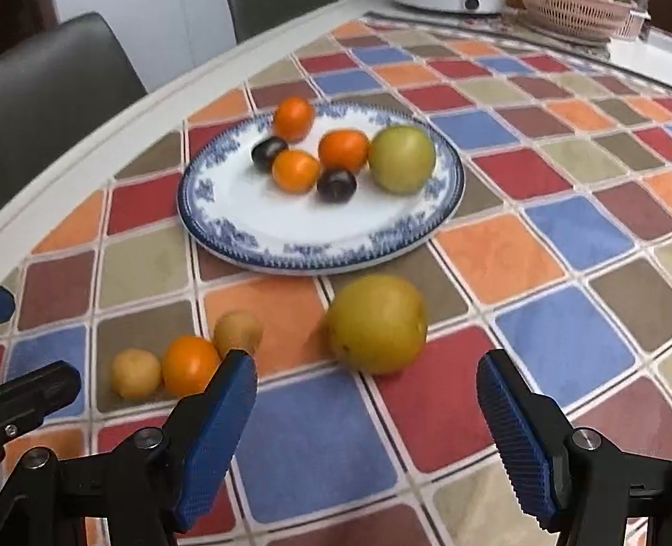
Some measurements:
1. I need to know if the large yellow pear at column 377, row 323 is closer than 43 cm to the camera.
yes
2. distance from camera to the spot at column 550, row 23? No need to be exact.
~58 cm
3. Tell me the distance from the viewpoint to the spot at column 565, row 367. No need to be exact.
~20 cm
